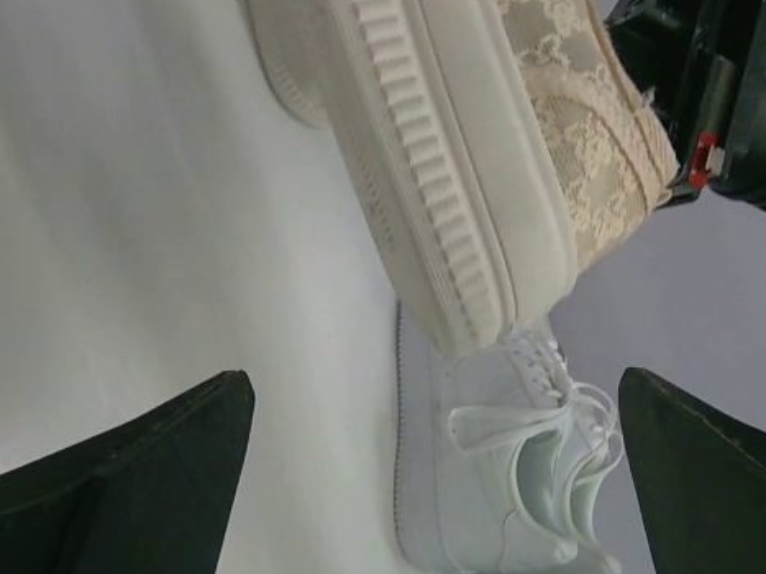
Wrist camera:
Compute the distance from the fingertips to the chunky white sneaker at <506, 151>. A rough figure will do. Answer in a sentence. -> The chunky white sneaker at <506, 151> sits 2 inches from the gripper's fingertips.
How much more forward travel do the fingers need to be level with the sole at <432, 118>? A rough figure will do. Answer in a sentence. -> To be level with the sole at <432, 118>, the gripper must still advance 2 inches.
